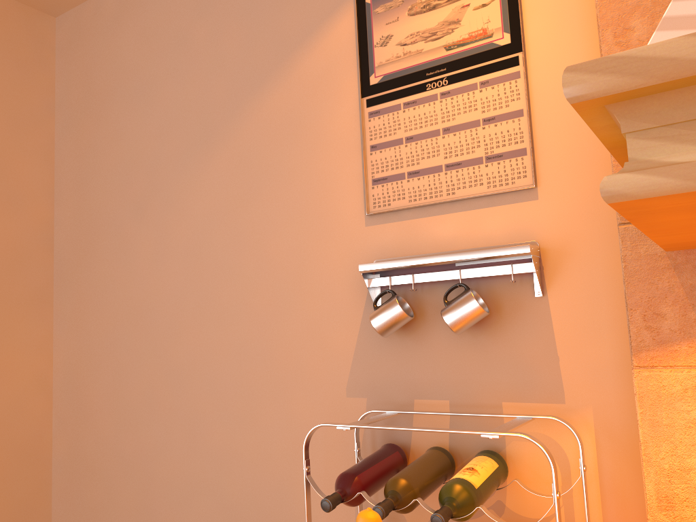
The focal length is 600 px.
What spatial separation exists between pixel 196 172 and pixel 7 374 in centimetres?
97

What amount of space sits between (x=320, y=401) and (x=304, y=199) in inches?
20.9

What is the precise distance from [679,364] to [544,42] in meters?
0.72

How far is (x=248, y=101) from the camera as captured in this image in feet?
5.74

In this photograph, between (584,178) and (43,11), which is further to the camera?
(43,11)

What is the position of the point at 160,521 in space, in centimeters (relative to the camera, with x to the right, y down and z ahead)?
(-57, 79, 183)

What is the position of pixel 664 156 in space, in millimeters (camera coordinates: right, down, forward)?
(288, -95, 549)

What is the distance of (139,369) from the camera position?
1.93 meters

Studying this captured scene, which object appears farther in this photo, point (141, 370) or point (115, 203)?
point (115, 203)

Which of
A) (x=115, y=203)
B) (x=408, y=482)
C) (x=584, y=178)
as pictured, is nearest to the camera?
(x=408, y=482)

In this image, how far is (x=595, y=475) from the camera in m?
1.17

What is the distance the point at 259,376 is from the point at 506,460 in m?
0.70

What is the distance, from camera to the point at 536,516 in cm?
123

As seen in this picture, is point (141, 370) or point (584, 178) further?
point (141, 370)

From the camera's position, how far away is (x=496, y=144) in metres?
1.33

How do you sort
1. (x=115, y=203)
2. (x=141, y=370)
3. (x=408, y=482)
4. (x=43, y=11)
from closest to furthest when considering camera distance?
(x=408, y=482)
(x=141, y=370)
(x=115, y=203)
(x=43, y=11)

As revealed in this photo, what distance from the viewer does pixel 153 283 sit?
1.92 metres

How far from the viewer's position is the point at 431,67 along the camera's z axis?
4.69 ft

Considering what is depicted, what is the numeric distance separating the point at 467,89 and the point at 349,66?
0.35 metres

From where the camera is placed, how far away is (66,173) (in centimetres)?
223

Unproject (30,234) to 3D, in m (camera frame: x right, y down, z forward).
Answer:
(-1.14, -0.10, 2.17)

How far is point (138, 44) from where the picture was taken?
205cm

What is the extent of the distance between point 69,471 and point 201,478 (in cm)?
65
